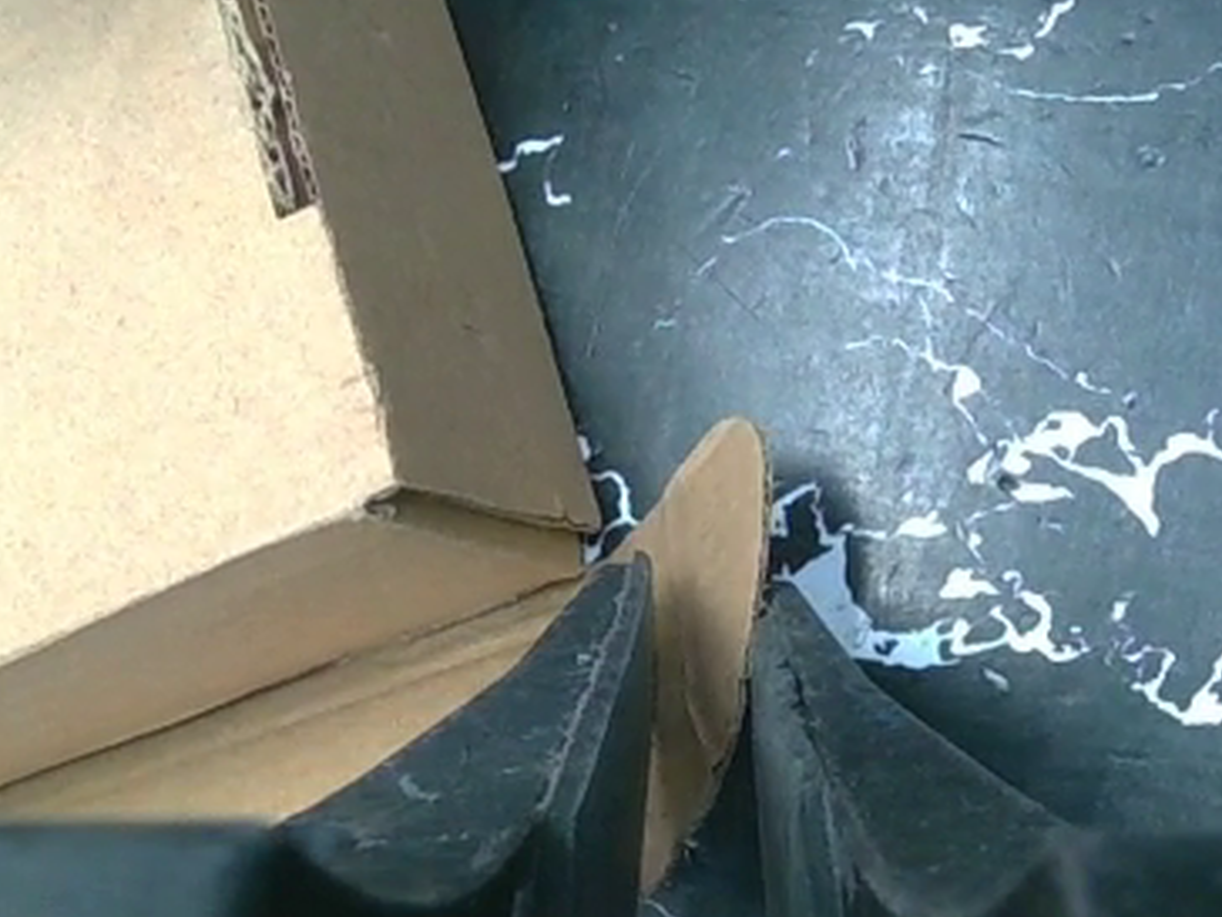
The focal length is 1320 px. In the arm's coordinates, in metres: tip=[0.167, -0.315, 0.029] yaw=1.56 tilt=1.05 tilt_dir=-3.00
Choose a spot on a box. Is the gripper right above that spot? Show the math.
Box: at (115, 384)
Spot straight below the gripper: (708, 613)
Offset right in the image ≈ -0.050 m
Offset up in the image ≈ 0.022 m
Image right, in the arm's axes = (cos(yaw), sin(yaw)) = (cos(1.56), sin(1.56)) = (0.011, 1.000)
Image up, in the arm's axes = (-sin(yaw), cos(yaw)) = (-1.000, 0.011)
Move = offset right × image right + offset up × image up = -0.050 × (0.011, 1.000) + 0.022 × (-1.000, 0.011) = (-0.023, -0.050) m
Target = tip + move = (0.167, -0.315) + (-0.023, -0.050) = (0.144, -0.365) m
Distance to move = √((-0.023)² + (-0.050)²) = 0.055 m
Lined up (within 0.02 m)? 0.055 ≥ 0.02, so no
